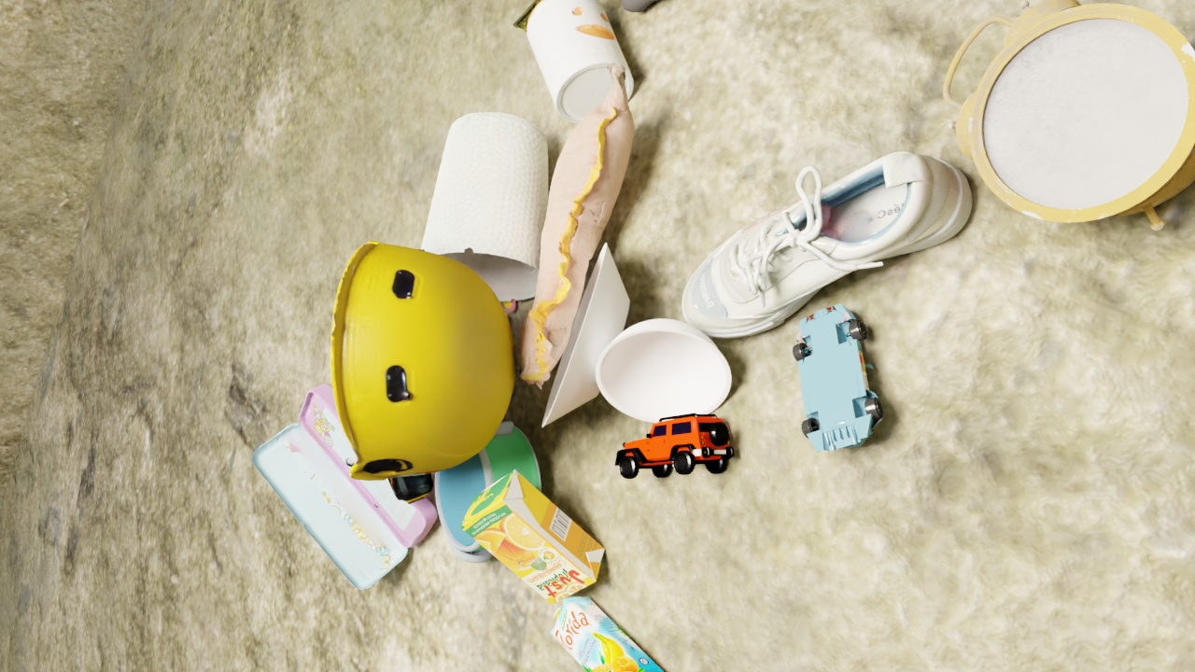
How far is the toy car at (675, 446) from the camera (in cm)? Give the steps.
Edge pixels: (615, 459), (735, 451)
Physical size ≈ 9.9 cm
Apparent size = √((735 - 615)² + (459 - 451)²) = 120 px
Focal length ≈ 860 px
Depth = focal length · physical size / apparent size = 860 · 9.9 / 120 = 71.0 cm
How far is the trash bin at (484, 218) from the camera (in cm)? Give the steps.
Edge pixels: (524, 118), (500, 302)
Physical size ≈ 19.1 cm
Apparent size = √((524 - 500)² + (302 - 118)²) = 186 px
Depth = focal length · physical size / apparent size = 860 · 19.1 / 186 = 88.3 cm
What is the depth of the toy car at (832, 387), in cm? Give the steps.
Edge pixels: (824, 308), (848, 447)
Physical size ≈ 10.3 cm
Apparent size = √((848 - 824)² + (447 - 308)²) = 141 px
Depth = focal length · physical size / apparent size = 860 · 10.3 / 141 = 62.8 cm
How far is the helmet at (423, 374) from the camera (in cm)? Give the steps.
Edge pixels: (399, 245), (399, 477)
Physical size ≈ 20.2 cm
Apparent size = 477 - 245 = 232 px
Depth = focal length · physical size / apparent size = 860 · 20.2 / 232 = 74.9 cm
